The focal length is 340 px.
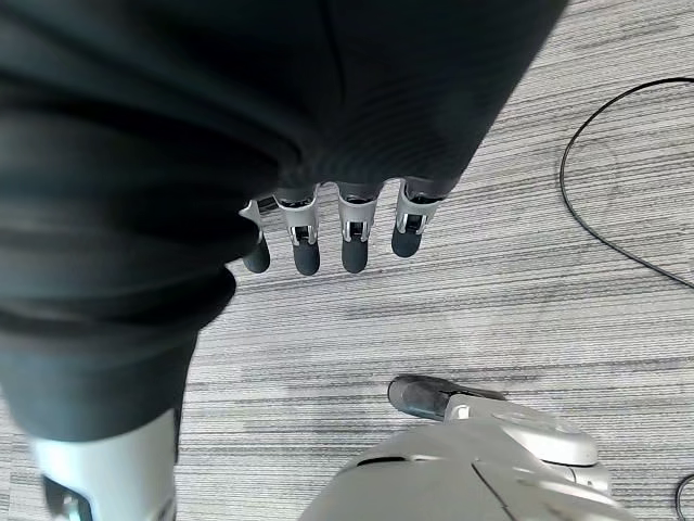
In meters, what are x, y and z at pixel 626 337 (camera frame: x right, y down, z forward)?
(0.460, 0.093, 0.533)

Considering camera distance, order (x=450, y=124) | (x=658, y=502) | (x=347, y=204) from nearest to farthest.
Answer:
1. (x=450, y=124)
2. (x=347, y=204)
3. (x=658, y=502)

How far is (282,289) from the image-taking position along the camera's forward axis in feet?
2.23

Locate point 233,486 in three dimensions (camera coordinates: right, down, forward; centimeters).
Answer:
(-18.5, 40.0, 65.6)

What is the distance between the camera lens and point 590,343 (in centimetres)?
54.4

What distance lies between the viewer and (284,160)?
71mm

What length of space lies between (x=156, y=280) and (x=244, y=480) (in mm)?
725

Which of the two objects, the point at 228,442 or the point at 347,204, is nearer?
the point at 347,204

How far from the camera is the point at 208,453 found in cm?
68.1

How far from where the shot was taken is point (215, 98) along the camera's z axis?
0.05 meters

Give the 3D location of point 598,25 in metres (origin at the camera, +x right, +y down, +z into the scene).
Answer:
(0.479, -0.451, 0.606)

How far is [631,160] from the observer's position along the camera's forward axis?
1.843 feet

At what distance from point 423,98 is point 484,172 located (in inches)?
24.67

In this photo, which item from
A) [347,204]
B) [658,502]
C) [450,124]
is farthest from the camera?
[658,502]

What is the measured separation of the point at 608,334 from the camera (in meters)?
0.54

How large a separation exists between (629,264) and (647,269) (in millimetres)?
26

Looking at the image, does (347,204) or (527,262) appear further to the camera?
(527,262)

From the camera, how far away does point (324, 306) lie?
2.137 ft

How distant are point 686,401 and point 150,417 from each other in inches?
28.96

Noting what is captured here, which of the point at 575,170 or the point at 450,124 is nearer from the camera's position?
the point at 450,124

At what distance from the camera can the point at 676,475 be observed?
0.50 m

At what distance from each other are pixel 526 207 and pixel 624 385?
0.32m

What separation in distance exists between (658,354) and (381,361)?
0.42m
